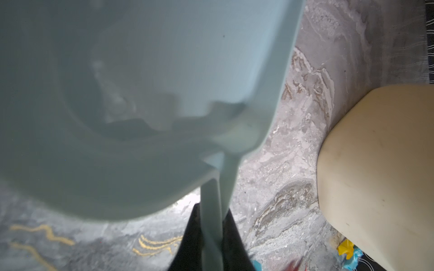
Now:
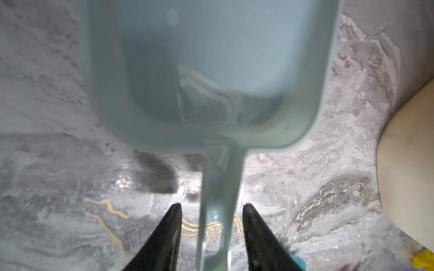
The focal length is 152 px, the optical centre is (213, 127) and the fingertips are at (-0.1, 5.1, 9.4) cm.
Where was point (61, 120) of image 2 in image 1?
out of view
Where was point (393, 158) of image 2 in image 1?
[328, 168]
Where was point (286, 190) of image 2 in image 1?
[247, 199]
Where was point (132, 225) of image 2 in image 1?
[79, 251]
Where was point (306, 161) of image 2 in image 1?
[265, 171]
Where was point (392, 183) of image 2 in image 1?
[327, 188]
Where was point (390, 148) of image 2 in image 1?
[326, 159]
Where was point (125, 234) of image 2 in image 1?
[68, 264]
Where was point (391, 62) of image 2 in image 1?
[328, 91]
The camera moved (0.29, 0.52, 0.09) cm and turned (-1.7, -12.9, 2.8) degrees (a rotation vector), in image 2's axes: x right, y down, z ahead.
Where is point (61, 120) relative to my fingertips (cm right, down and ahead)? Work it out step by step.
Match in image 1: out of view, so can't triangulate
Depth: about 7.7 cm
Right of the camera = (x - centre x) * depth / focal length = (61 - 213) * 7.7 / 152 = -7.7 cm
Down from the camera = (y - centre y) * depth / focal length = (120 - 127) * 7.7 / 152 = -0.4 cm
Offset = (right, down, depth) - fingertips = (-7.7, -0.4, 7.7) - (-0.1, 5.1, 9.4) = (-7.6, -5.5, -1.7) cm
Is that point where the fingertips would close? no
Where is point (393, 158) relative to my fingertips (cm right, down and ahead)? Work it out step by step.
Match in image 1: (328, 168)
Lens distortion: small
With the camera's turn undone = (328, 168) rotated by (1.7, 12.9, -2.8) degrees = (395, 165)
Shift in y = 165 - 158 = 7 px, too small to triangulate
Depth: about 15.0 cm
Right of the camera: about 17.8 cm
Down from the camera: about 2.9 cm
Offset = (right, down, depth) - fingertips = (17.8, 2.9, 15.0) - (-0.1, 5.1, 9.4) = (17.9, -2.2, 5.6) cm
Is that point where the fingertips would close? no
